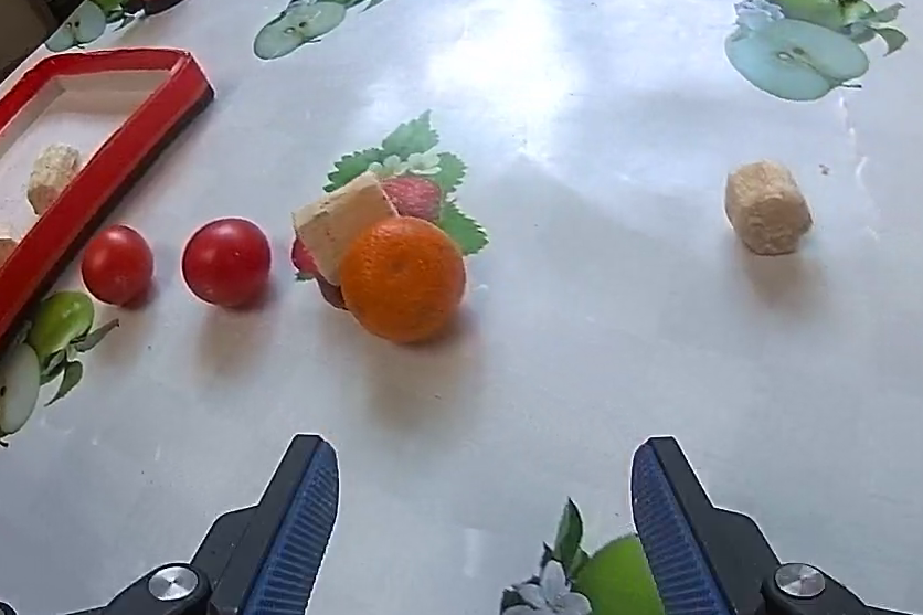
Q: To guide a person at the camera from the orange at (x=404, y=275) to the dark round fruit at (x=226, y=265), do I say go right or left?
A: left
Q: If a pan meant to centre the dark round fruit at (x=226, y=265) went the wrong way, which edge of the view would the dark round fruit at (x=226, y=265) drift toward, right or left?
A: left
